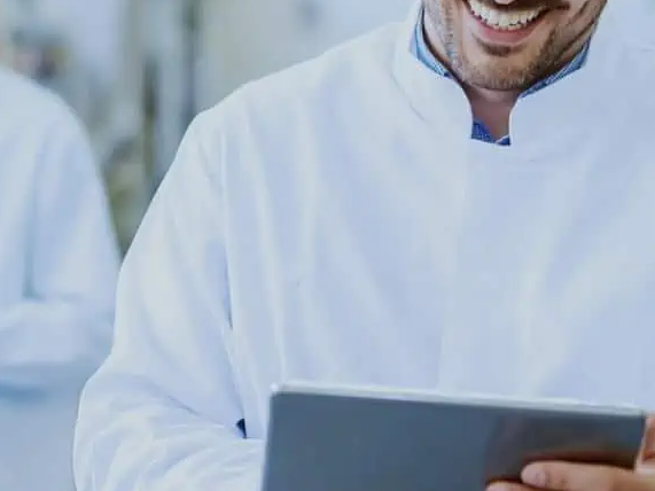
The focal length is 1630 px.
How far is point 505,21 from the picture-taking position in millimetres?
1065

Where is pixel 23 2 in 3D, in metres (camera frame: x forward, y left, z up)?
(3.58, 0.67, 0.53)

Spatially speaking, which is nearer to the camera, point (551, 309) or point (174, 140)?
point (551, 309)

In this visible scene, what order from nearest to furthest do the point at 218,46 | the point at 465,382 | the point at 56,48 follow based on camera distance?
the point at 465,382, the point at 56,48, the point at 218,46

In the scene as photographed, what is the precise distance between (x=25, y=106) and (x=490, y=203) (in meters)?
0.87

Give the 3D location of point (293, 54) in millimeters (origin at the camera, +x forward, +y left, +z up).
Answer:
(5522, 117, 648)

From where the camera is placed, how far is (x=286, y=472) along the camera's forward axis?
0.91m

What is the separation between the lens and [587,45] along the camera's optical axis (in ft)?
3.71

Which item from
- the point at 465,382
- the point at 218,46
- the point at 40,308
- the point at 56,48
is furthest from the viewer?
the point at 218,46

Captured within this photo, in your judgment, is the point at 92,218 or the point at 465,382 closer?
the point at 465,382

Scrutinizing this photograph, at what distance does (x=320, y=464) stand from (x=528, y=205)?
276 mm

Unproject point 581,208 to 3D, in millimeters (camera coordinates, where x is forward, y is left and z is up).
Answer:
(1097, -170, 25)

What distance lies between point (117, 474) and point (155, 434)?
4 centimetres

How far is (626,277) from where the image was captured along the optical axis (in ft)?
3.51

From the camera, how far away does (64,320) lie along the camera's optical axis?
67.6 inches

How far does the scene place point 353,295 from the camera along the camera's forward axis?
1.10 meters

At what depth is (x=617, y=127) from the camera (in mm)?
1123

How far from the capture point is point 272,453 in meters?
0.90

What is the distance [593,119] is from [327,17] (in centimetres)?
438

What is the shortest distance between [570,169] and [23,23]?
8.31 feet

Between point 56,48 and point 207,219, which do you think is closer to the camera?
point 207,219

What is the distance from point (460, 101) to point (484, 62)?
0.13 feet

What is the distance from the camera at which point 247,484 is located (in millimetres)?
1026
